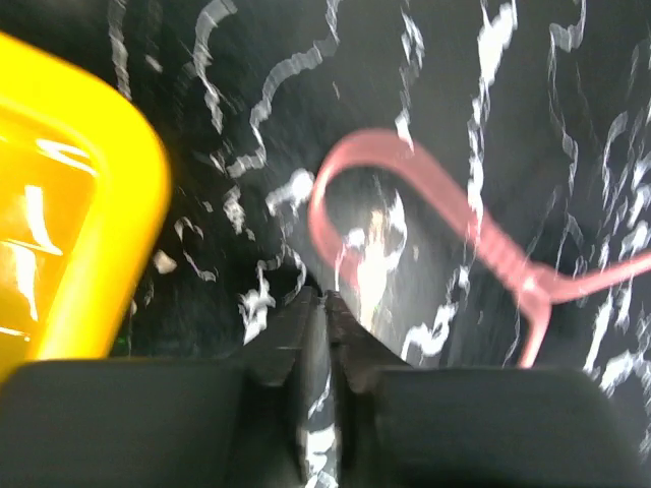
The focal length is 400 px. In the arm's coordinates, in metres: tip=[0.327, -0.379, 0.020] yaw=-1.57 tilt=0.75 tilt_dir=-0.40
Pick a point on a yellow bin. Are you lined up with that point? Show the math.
Yellow bin: pixel (82, 236)
Spot straight below the gripper: (319, 296)
Offset right in the image ≈ -0.066 m
Offset up in the image ≈ 0.035 m
Image right, in the arm's axes = (cos(yaw), sin(yaw)) = (cos(-1.57), sin(-1.57)) = (0.001, -1.000)
Image up, in the arm's axes = (-sin(yaw), cos(yaw)) = (1.000, 0.001)
Move = offset right · image right + offset up · image up = -0.066 · (0.001, -1.000) + 0.035 · (1.000, 0.001) = (0.035, 0.066) m
Goal = tip + move = (0.327, -0.379) + (0.035, 0.066) = (0.362, -0.313) m
Length of the move = √(0.035² + 0.066²) = 0.075 m
Lined up (within 0.02 m)? 0.075 ≥ 0.02, so no
